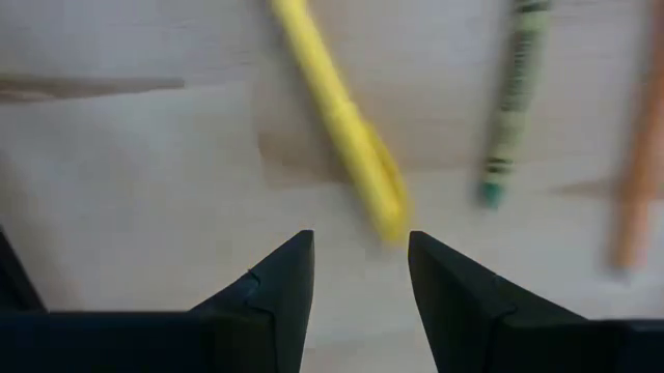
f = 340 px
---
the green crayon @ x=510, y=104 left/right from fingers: right 0.06 metres
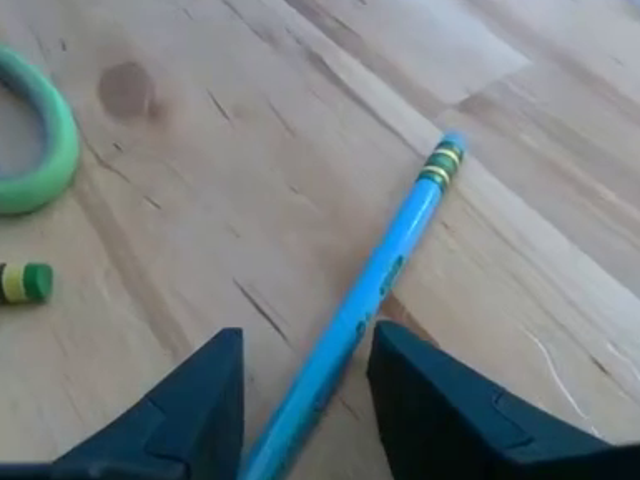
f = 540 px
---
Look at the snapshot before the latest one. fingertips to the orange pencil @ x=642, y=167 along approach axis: 0.06 metres
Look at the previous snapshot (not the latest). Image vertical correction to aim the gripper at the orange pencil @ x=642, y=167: up
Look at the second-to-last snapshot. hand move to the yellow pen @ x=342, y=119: left 0.01 metres, up 0.04 metres, forward 0.03 metres
